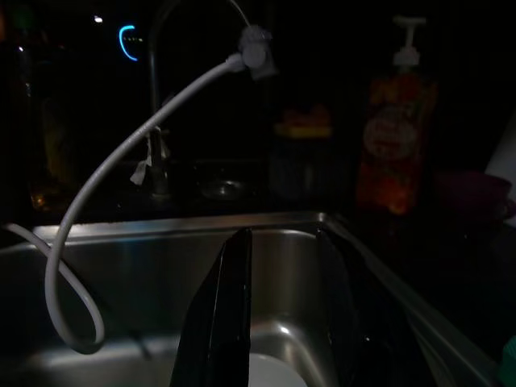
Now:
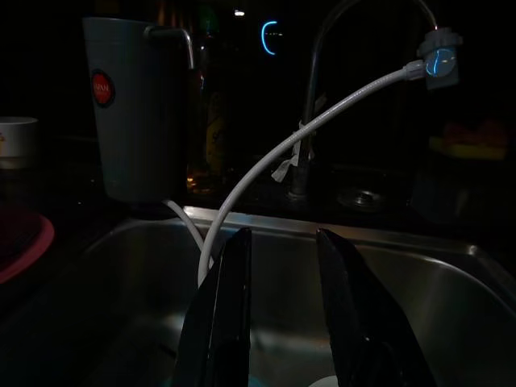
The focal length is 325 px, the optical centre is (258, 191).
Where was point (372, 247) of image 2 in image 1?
[237, 231]
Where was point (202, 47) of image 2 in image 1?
[21, 49]
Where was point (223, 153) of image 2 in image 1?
[73, 164]
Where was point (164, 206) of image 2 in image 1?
[5, 232]
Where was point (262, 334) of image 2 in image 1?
[149, 342]
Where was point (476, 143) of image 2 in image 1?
[307, 124]
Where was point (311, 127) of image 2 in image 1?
[149, 126]
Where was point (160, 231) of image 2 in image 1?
[3, 262]
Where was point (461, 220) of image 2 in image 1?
[309, 193]
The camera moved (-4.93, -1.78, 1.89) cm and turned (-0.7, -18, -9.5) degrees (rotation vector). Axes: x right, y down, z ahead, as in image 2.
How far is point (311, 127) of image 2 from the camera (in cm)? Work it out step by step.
Match in image 1: (149, 126)
Lens distortion: small
With the camera's turn undone = (149, 126) rotated by (0.7, 18, 9.5) degrees = (266, 117)
Shift in x = 266 - 311 = -45 px
Pixels from centre = 266 - 258 = 8 px
Depth = (focal length * move right - pixels from centre * move ahead) / shift = (325 * (-4.93) - 8 * 1.89) / (-45) = (-1602.25 - 15.12) / (-45) = -1617.37 / (-45) = 35.9 cm
